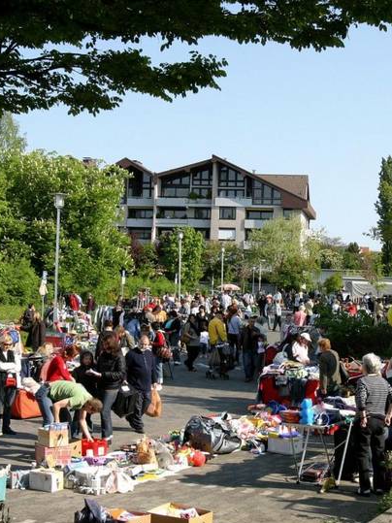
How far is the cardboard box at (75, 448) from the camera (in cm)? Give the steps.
Edge pixels: (75, 440), (76, 458)
Actual size ≈ 24.4 cm
Apparent size = √((76 − 75)² + (458 − 440)²) = 18 px
Focal length ≈ 790 px
Distance from the camera = focal length × actual size ÷ apparent size = 790 × 24.4 ÷ 18 = 1070.9 cm
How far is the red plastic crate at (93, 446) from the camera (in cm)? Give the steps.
Edge pixels: (81, 448), (108, 447)
Actual size ≈ 38.2 cm
Apparent size = √((108 − 81)² + (448 − 447)²) = 27 px
Distance from the camera = focal length × actual size ÷ apparent size = 790 × 38.2 ÷ 27 = 1117.7 cm
